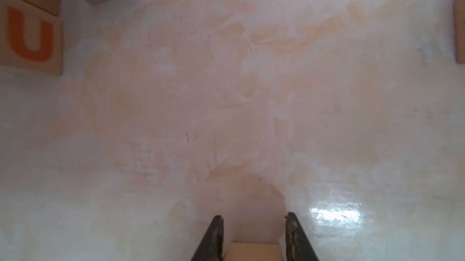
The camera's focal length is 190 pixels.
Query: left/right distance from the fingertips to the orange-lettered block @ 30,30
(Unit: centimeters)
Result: left: 10.3 cm
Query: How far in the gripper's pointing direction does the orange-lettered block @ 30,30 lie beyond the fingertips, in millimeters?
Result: about 35 mm
